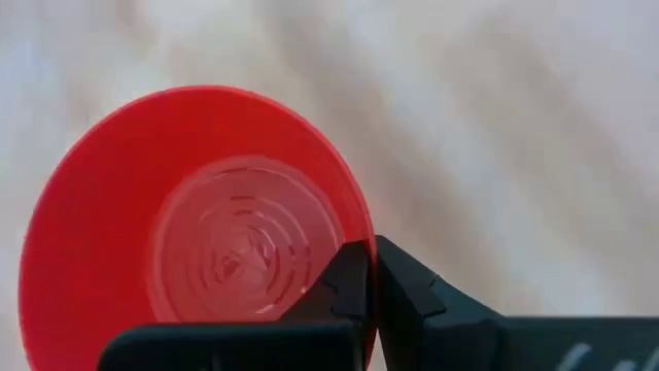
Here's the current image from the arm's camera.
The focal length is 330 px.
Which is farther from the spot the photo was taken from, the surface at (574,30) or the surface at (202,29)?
The surface at (202,29).
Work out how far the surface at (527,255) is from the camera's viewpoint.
12 cm.
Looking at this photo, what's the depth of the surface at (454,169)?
13 cm.
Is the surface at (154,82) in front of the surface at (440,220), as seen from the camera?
No.
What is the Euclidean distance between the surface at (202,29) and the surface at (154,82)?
3 cm.
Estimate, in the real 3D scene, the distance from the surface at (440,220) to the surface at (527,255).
3 cm.
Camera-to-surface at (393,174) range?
13 cm.
